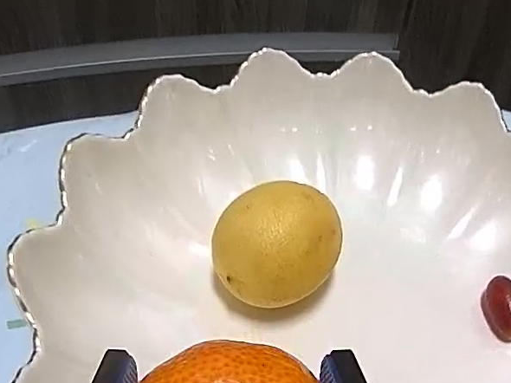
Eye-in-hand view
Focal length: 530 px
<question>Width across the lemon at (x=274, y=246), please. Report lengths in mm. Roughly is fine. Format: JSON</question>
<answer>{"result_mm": 57}</answer>
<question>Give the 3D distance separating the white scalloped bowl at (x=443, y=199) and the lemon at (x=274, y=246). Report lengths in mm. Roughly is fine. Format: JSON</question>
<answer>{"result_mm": 120}</answer>
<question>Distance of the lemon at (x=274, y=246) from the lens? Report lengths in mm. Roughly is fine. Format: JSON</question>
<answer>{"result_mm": 219}</answer>
